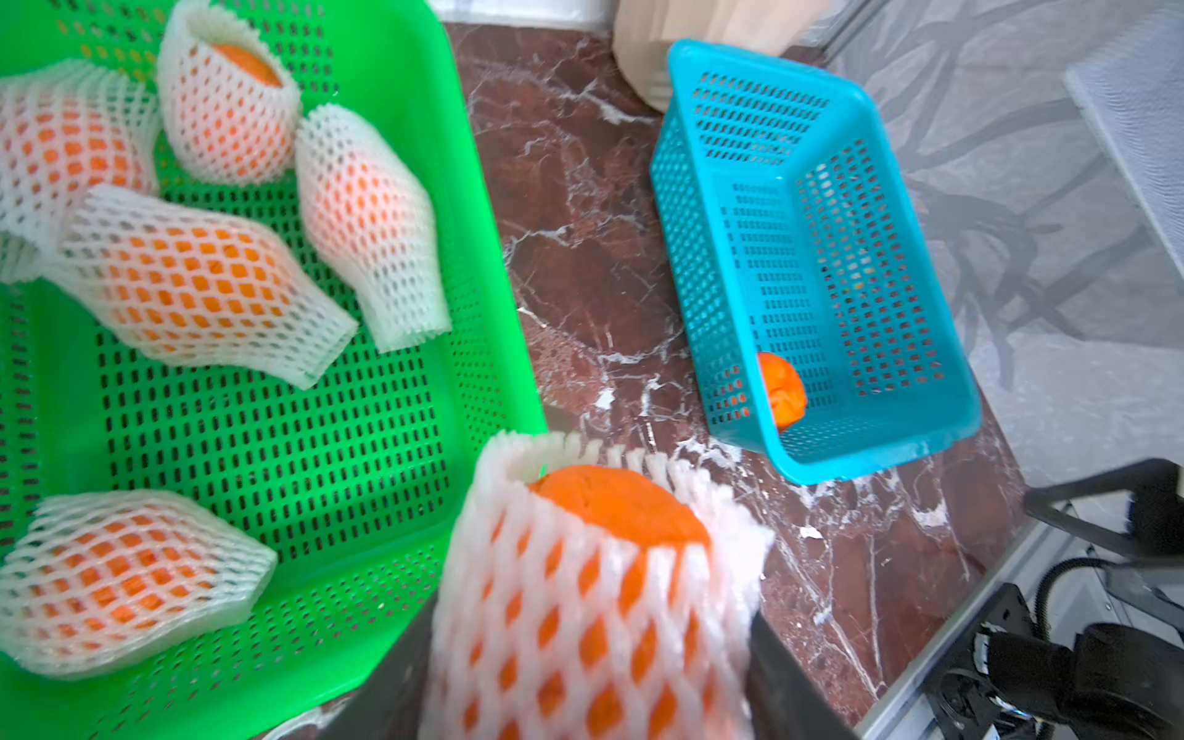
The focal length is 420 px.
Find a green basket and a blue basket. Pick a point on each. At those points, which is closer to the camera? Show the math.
Green basket: pixel (335, 468), depth ≈ 26.6 cm
Blue basket: pixel (795, 242), depth ≈ 49.6 cm
Comparison: 26.6 < 49.6
Answer: green basket
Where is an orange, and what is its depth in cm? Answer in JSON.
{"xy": [783, 383], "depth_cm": 34.0}
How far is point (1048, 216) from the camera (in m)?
0.54
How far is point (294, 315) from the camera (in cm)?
23.8
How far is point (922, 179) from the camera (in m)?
0.64
